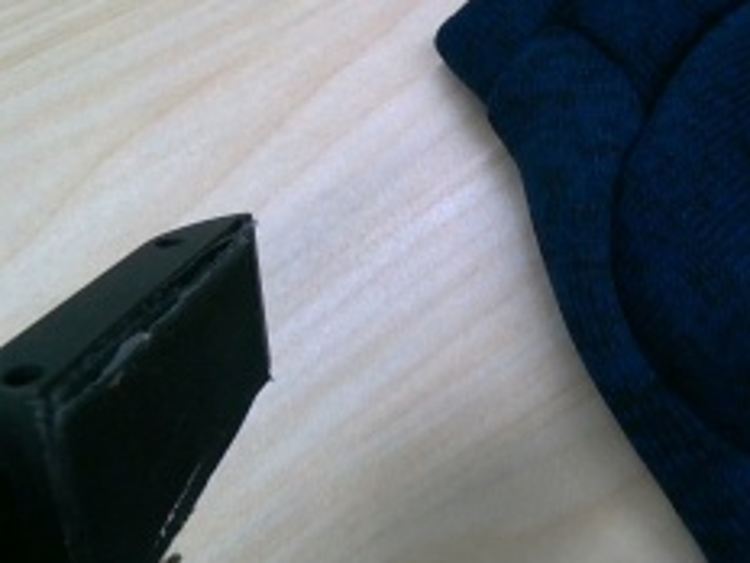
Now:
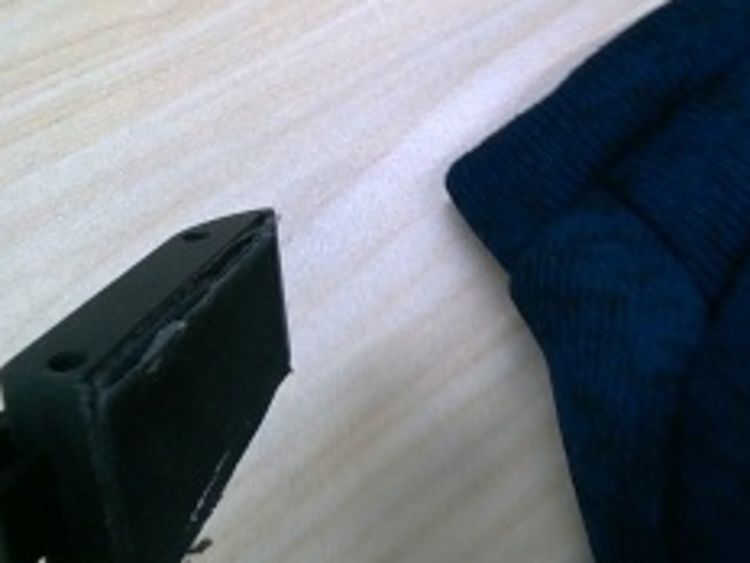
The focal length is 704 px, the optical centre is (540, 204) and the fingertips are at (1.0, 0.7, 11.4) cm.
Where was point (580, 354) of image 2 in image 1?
[541, 143]
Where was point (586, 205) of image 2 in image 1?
[544, 34]
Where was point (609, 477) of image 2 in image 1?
[565, 226]
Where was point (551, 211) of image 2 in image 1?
[516, 44]
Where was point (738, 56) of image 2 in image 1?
out of view
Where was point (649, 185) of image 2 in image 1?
[592, 12]
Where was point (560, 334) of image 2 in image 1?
[526, 133]
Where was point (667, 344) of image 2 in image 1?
[609, 124]
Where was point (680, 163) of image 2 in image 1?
out of view
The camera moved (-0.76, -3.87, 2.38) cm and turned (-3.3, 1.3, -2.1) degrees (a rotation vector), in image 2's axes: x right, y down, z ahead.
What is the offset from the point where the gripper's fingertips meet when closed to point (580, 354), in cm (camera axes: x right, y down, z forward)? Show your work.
In image 1: (541, 143)
Lens distortion: small
Corrected for the turn = (541, 143) rotated by (3.3, -1.3, 2.1) degrees = (528, 102)
Shift in y = 102 - 354 = -252 px
Pixels from centre = 102 - 204 = -102 px
Depth = (focal length * move down - pixels from centre * move ahead) / shift = (704 * (-3.87) - (-102) * 2.38) / (-252) = (-2724.48 - (-242.76)) / (-252) = -2481.72 / (-252) = 9.8 cm
Right of the camera = (x - centre x) * depth / focal length = (580 - 540) * 9.8 / 704 = 0.6 cm
Down from the camera = (y - centre y) * depth / focal length = (354 - 204) * 9.8 / 704 = 2.1 cm
Offset = (right, down, depth) - fingertips = (0.6, 2.1, 9.8) - (1.0, 0.7, 11.4) = (-0.4, 1.4, -1.6) cm
Between the fingers? yes
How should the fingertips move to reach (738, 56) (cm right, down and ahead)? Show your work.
In image 1: out of view, so can't triangulate
Depth by eye ~ 12.6 cm
Right of the camera = (x - centre x) * depth / focal length = (738 - 540) * 12.6 / 704 = 3.5 cm
Down from the camera = (y - centre y) * depth / focal length = (56 - 204) * 12.6 / 704 = -2.6 cm
Offset = (right, down, depth) - fingertips = (3.5, -2.6, 12.6) - (1.0, 0.7, 11.4) = (2.5, -3.3, 1.2) cm
Between the fingers? no
